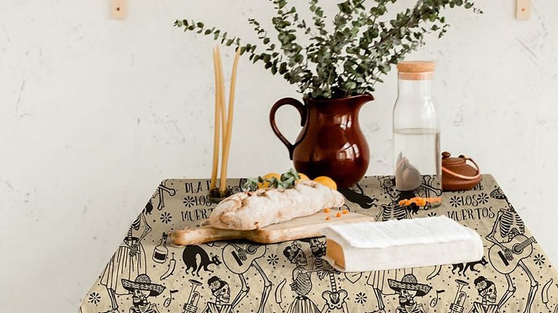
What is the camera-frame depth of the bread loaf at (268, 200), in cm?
185.9
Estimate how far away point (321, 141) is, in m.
2.12
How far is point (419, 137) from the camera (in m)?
2.14
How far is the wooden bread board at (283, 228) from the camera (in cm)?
183.1
